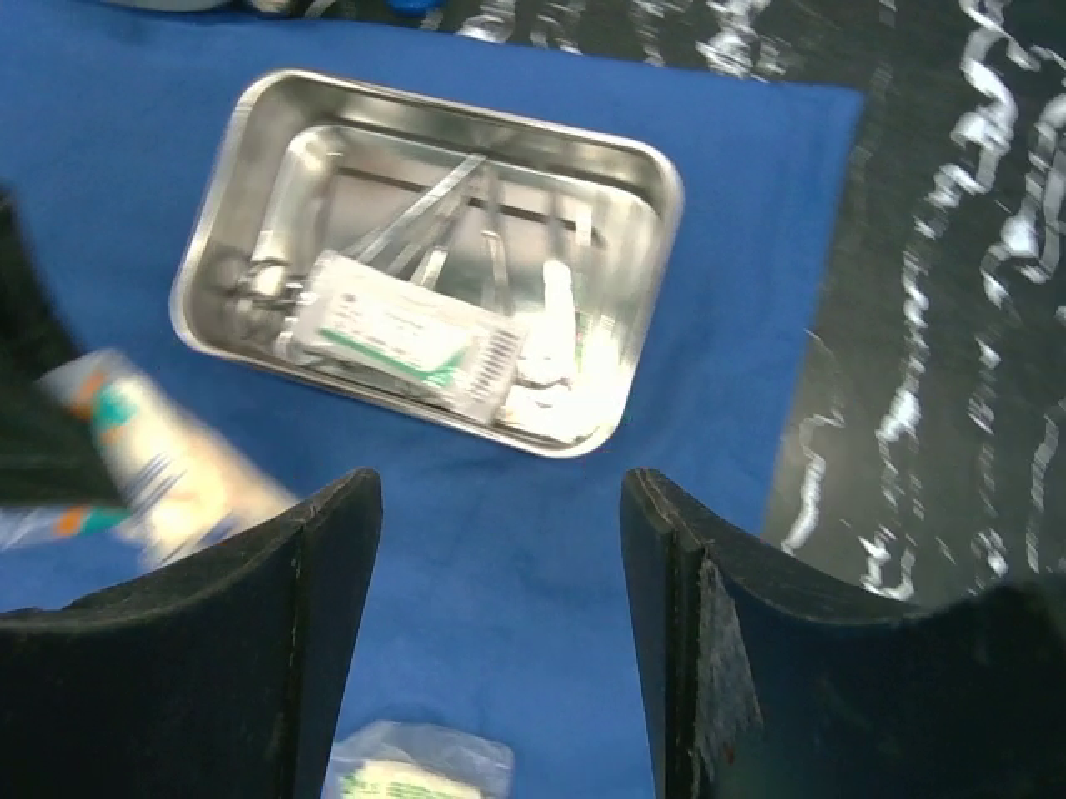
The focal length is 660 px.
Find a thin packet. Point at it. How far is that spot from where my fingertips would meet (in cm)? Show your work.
Where the fingertips would meet: pixel (498, 479), depth ≈ 14.9 cm
Thin packet: pixel (442, 345), depth ≈ 35.5 cm
Forward = object depth - fingertip depth = 35.5 - 14.9 = 20.6 cm
Right of the fingertips ≈ -4.2 cm
Down from the fingertips ≈ -4.9 cm
Distance = √(forward² + right² + down²) = √(20.6² + (-4.2)² + (-4.9)²) = 21.6 cm
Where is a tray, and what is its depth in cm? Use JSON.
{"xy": [327, 157], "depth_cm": 38.5}
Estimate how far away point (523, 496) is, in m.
0.347
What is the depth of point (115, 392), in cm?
23.7
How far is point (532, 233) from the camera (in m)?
0.363
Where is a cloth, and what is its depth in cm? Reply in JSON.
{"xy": [497, 636], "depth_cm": 34.2}
